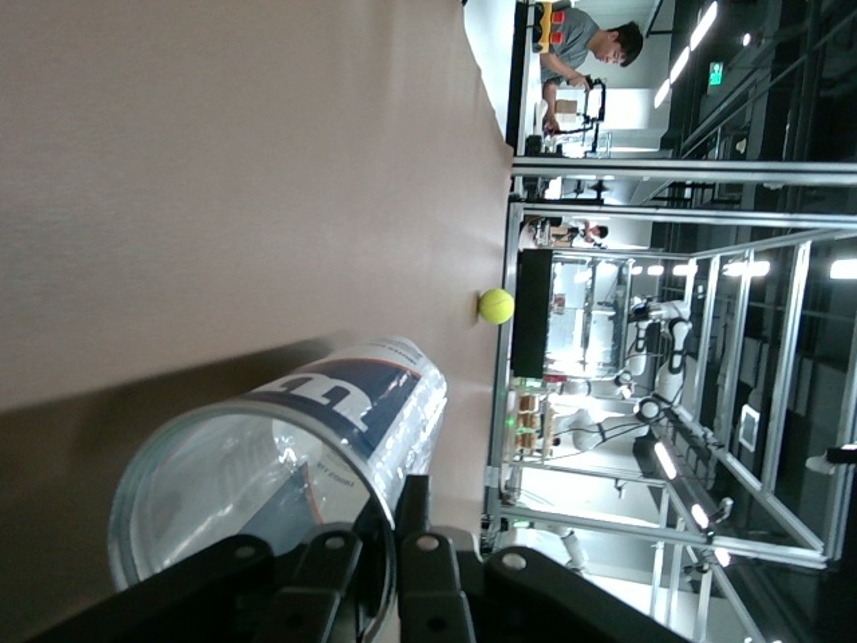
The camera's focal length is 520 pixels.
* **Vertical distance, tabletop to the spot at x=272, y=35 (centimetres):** 0
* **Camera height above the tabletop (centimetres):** 13
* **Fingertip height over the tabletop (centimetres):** 9
